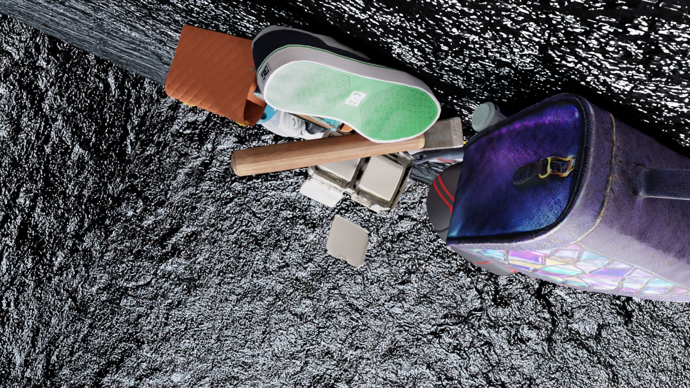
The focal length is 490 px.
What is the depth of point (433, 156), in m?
0.92
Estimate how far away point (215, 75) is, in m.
0.68
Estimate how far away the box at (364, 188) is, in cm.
76.5
